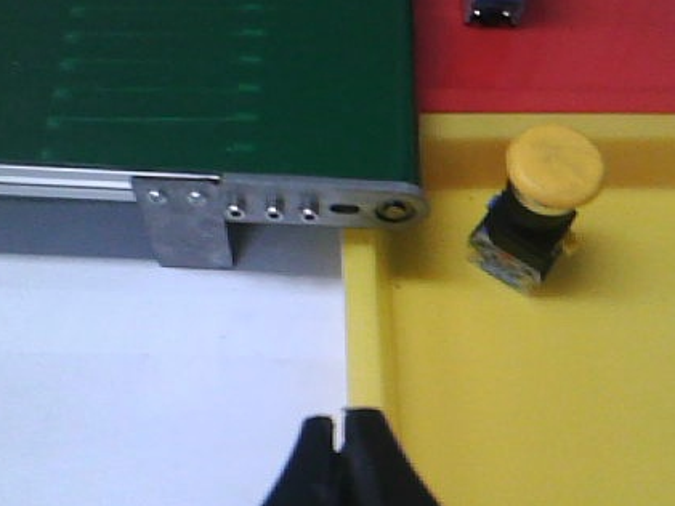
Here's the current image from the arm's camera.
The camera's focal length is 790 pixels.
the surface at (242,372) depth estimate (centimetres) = 33.7
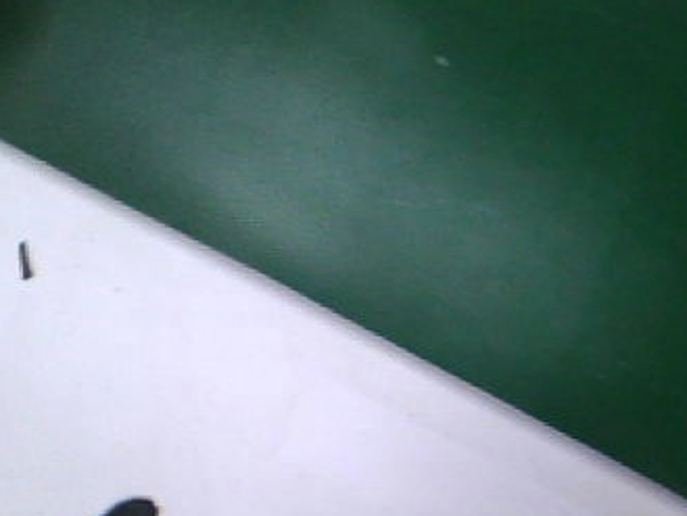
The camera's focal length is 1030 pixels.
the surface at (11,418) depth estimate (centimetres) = 35.0
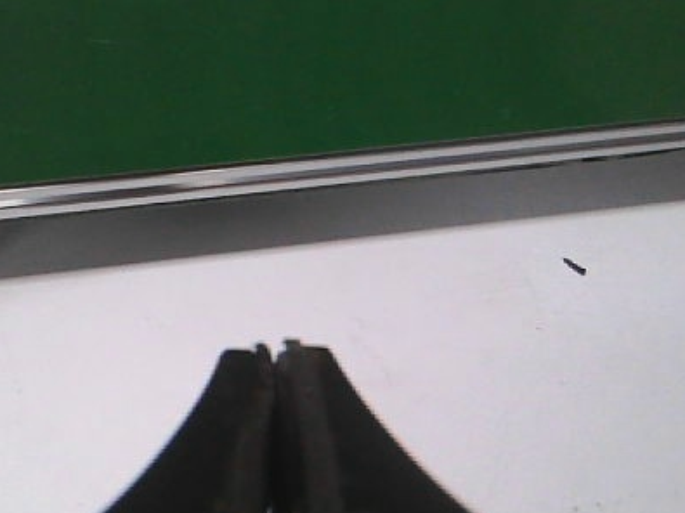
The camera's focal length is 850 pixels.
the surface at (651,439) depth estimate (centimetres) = 39.9
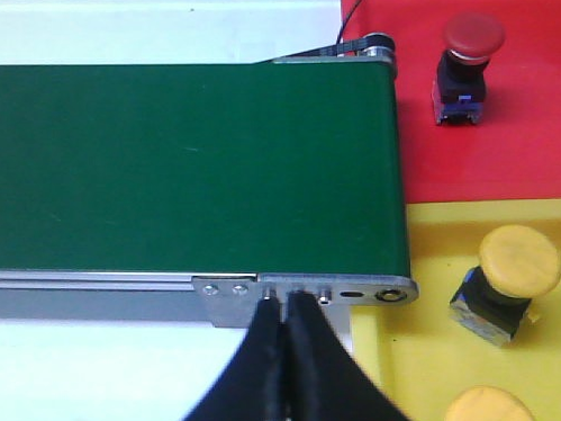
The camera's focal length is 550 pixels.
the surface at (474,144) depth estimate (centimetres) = 39.1
